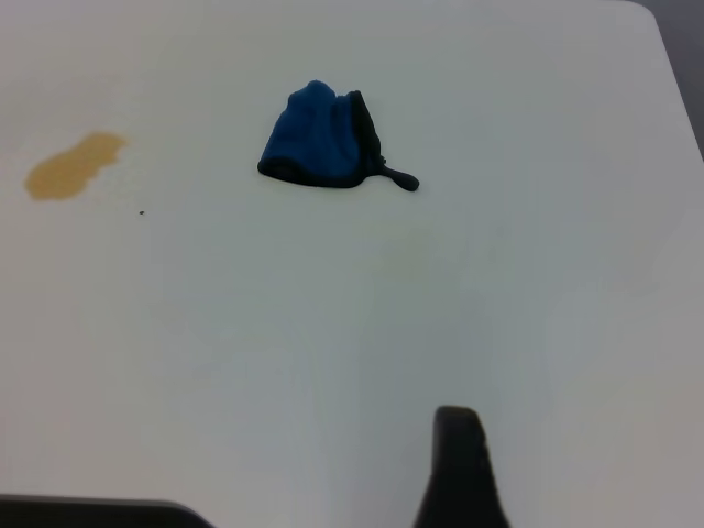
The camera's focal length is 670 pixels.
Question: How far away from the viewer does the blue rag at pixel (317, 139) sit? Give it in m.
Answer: I'd estimate 0.629 m.

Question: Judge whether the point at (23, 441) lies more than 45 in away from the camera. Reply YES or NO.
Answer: NO.

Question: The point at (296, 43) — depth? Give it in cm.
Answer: Its depth is about 72.2 cm.

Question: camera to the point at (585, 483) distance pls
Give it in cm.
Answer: The camera is 47.9 cm from the point at (585, 483).

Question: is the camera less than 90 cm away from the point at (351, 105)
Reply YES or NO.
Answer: YES.

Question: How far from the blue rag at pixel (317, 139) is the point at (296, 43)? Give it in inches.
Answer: Approximately 6.1 in.

